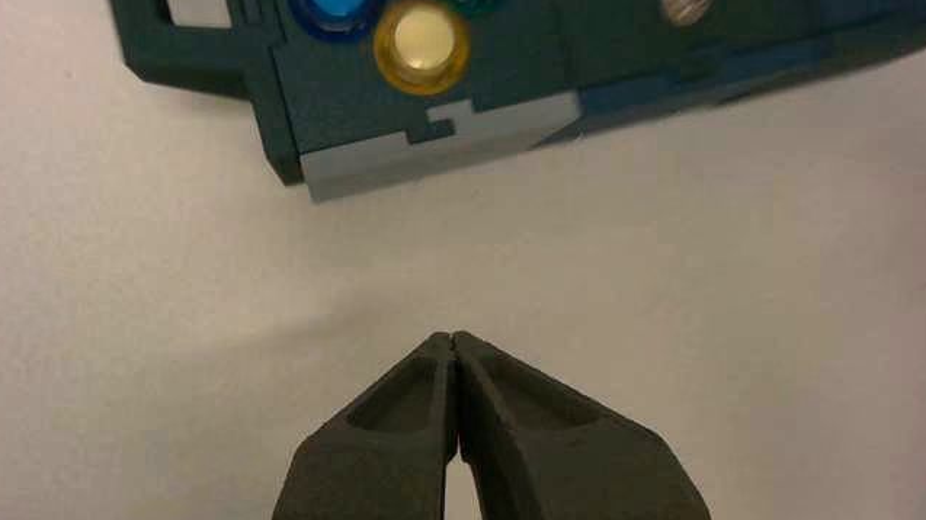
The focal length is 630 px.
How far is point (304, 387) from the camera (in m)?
0.296
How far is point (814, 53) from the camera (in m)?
0.230
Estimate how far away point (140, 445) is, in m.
0.288
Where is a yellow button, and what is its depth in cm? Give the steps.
Location: (423, 34)
Endpoints: (374, 46), (468, 46)
Apparent size = 468 - 374 = 94 px
True size ≈ 3.2 cm
Depth = focal length * true size / apparent size = 630 * 3.2 / 94 = 21.4 cm
